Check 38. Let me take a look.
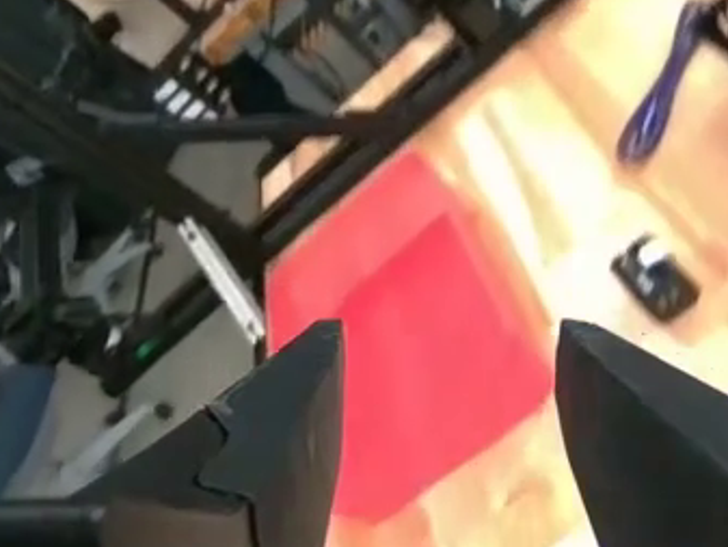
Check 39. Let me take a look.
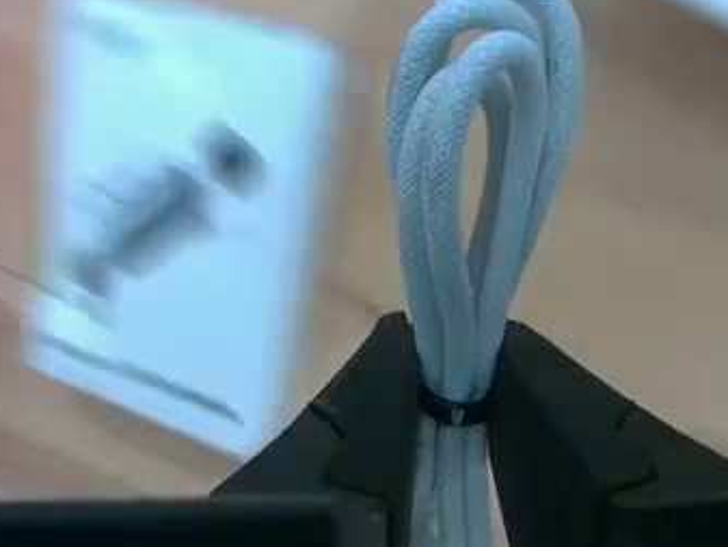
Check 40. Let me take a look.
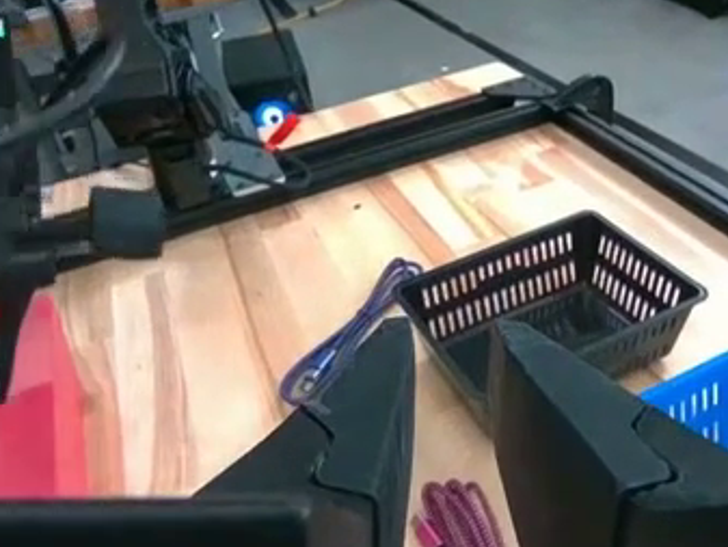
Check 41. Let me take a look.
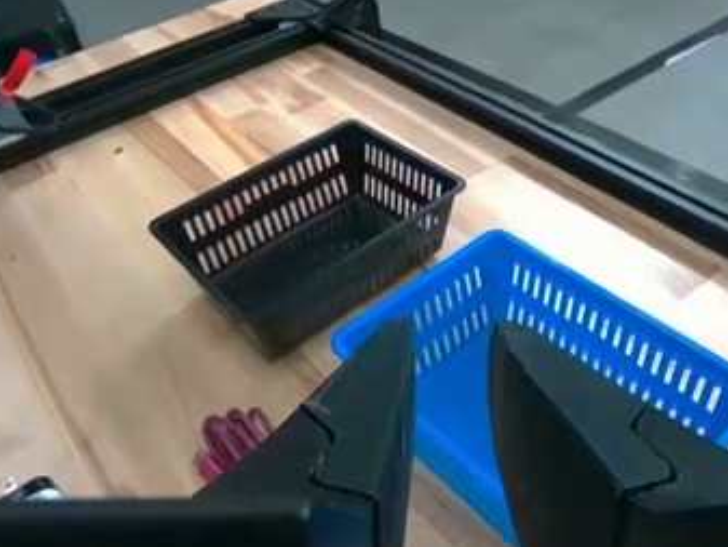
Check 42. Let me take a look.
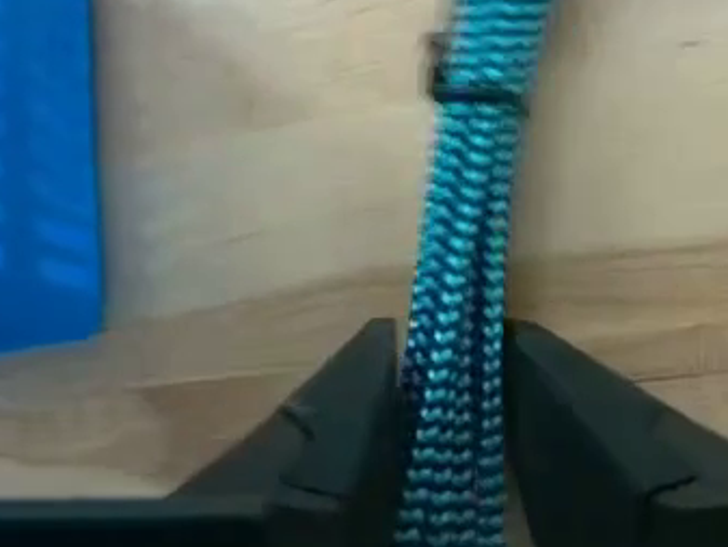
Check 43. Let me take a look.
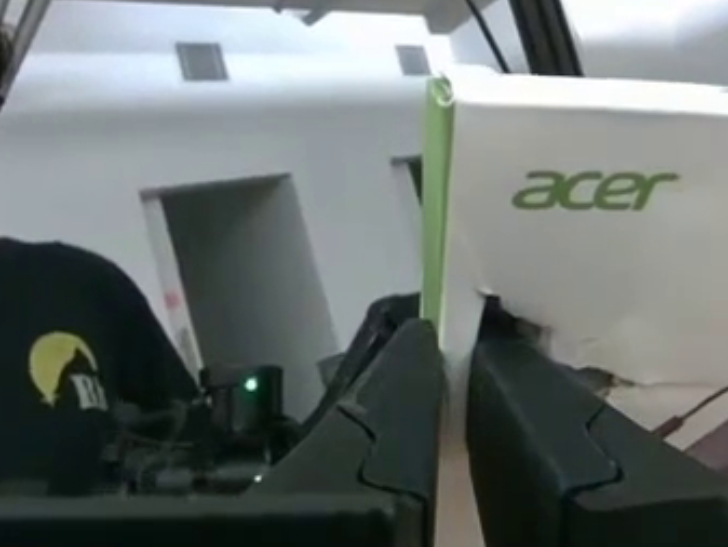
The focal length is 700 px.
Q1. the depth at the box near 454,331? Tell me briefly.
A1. 3.8 inches or so.

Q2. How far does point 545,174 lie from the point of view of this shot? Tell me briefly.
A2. The camera is 3.4 inches from point 545,174.

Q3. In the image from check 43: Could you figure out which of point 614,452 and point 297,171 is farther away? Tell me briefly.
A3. Point 297,171, I'd say.

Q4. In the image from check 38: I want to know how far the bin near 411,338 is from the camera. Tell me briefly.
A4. 22.3 inches or so.

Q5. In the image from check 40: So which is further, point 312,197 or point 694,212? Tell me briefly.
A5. Point 312,197.

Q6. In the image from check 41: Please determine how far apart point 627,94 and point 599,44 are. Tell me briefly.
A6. It comes to 14.4 inches.

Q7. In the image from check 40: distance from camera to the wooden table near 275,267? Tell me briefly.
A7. Close to 22.8 inches.

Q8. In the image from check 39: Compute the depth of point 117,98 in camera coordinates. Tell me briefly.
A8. Its depth is about 8.0 inches.

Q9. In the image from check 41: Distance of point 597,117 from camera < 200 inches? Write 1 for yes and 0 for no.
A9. 1

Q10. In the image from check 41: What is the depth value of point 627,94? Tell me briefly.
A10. Approximately 85.9 inches.

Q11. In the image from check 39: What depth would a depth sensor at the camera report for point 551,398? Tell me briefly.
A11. The depth is 3.1 inches.

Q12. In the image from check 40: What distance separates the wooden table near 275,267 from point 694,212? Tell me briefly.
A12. Best guess: 13.3 inches.

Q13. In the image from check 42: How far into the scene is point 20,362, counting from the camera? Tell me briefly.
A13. 5.8 inches or so.

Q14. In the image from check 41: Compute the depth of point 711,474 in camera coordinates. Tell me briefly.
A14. I'd estimate 2.4 inches.

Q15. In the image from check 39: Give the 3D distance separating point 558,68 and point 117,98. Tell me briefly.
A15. The distance is about 6.3 inches.

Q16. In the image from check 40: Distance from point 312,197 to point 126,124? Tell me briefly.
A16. The distance is about 6.9 inches.

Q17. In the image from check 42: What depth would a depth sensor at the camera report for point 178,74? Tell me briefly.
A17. It's 5.5 inches away.

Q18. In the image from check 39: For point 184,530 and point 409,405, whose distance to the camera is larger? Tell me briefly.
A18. That's point 409,405.

